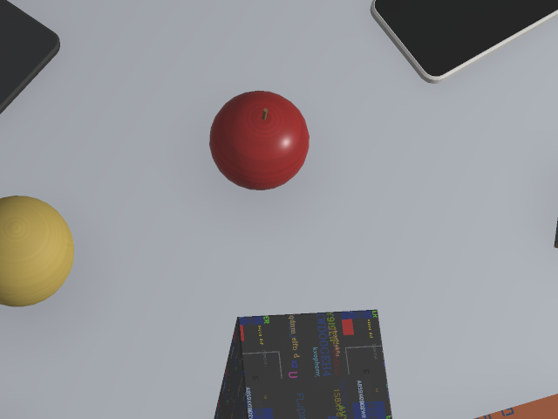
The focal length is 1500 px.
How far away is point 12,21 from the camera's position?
1.000m

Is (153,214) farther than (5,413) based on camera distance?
Yes

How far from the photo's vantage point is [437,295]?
957 millimetres

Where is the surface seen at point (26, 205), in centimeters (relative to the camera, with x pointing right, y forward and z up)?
(-14.9, 88.5, 0.2)

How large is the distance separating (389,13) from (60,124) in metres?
0.239

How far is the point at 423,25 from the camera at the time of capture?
1.035 m

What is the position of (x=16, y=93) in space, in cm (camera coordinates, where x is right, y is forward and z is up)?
(-17.1, 97.9, 7.5)

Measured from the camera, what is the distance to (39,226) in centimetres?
87.8

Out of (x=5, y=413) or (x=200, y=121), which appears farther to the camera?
(x=200, y=121)

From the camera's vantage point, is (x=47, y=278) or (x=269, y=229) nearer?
(x=47, y=278)

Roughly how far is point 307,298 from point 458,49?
0.699 feet

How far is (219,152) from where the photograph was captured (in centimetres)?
94.0

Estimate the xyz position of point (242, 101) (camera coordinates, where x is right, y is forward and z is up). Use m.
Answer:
(-0.023, 0.940, 0.067)

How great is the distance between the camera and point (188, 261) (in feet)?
3.110

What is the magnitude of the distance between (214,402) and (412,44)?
0.949 ft

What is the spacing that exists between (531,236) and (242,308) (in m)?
0.198

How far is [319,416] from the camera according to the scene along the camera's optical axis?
0.702 meters

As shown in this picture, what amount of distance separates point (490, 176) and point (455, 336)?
4.65 inches

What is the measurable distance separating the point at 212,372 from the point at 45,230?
0.135m

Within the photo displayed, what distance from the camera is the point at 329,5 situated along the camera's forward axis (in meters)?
1.043

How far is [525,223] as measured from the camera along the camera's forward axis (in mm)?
986
